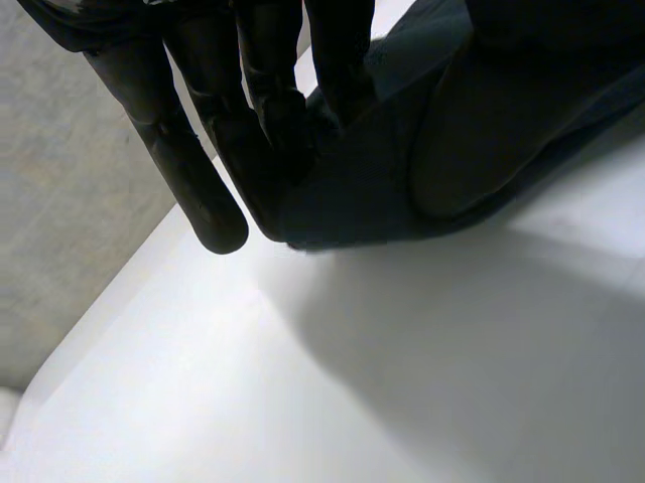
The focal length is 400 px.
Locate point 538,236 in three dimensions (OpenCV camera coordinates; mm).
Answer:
(70, -3, 127)

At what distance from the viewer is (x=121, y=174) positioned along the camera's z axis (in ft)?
1.727

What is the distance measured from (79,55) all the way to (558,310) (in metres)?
0.570

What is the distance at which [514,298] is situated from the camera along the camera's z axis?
0.393 ft

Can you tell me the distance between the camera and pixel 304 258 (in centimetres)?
21.5

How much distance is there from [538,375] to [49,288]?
1.941ft

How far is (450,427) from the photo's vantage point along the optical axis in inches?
4.31

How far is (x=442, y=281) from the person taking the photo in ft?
0.466

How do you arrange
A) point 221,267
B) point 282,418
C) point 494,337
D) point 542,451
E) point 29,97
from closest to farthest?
point 542,451 < point 494,337 < point 282,418 < point 221,267 < point 29,97

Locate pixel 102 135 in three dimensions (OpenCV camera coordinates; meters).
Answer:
(-0.284, -0.141, 0.505)

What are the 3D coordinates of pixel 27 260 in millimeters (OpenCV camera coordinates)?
(-378, 20, 501)

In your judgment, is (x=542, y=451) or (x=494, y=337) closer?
(x=542, y=451)

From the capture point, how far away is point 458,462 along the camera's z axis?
10.3 cm

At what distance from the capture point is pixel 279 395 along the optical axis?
6.41 inches

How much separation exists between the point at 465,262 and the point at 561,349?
4.5 centimetres

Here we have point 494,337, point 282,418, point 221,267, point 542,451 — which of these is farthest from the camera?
point 221,267

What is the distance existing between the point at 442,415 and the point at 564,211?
0.246ft

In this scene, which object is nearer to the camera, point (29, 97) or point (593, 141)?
point (593, 141)

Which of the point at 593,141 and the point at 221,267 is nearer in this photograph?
the point at 593,141

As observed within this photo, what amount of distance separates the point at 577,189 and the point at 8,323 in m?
0.633

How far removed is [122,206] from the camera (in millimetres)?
537

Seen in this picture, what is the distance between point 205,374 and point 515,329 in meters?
0.162

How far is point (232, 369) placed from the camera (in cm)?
19.8
